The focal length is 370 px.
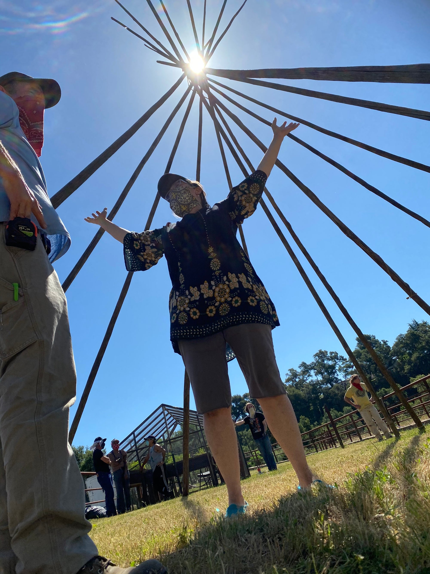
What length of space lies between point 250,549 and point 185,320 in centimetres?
129

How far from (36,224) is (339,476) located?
231cm

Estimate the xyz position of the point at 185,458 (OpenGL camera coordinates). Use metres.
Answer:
(-0.36, -2.12, -4.59)

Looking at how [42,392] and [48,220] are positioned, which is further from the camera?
[48,220]

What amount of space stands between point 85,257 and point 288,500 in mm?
2886

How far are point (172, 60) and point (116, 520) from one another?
18.3ft

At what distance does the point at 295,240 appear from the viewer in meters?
4.74

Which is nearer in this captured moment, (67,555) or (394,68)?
(67,555)

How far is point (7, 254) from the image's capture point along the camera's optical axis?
49.8 inches

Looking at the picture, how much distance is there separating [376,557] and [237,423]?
626 centimetres

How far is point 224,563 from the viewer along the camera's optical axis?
1090mm

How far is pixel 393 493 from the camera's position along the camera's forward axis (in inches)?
51.6

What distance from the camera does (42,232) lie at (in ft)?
4.93

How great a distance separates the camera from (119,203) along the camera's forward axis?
392 centimetres

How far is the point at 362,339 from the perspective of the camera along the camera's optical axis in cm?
480

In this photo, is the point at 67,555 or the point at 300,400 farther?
the point at 300,400

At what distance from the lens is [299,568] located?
3.14 ft

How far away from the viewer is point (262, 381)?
6.85 ft

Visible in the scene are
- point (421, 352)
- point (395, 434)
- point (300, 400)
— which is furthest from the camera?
point (300, 400)

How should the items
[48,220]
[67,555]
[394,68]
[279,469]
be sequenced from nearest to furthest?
[67,555] < [48,220] < [394,68] < [279,469]

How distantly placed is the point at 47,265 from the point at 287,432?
1513mm

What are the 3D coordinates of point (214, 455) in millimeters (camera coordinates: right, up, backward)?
(-2, -974, -2152)

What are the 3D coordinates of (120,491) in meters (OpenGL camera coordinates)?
(-2.00, -4.31, -7.84)
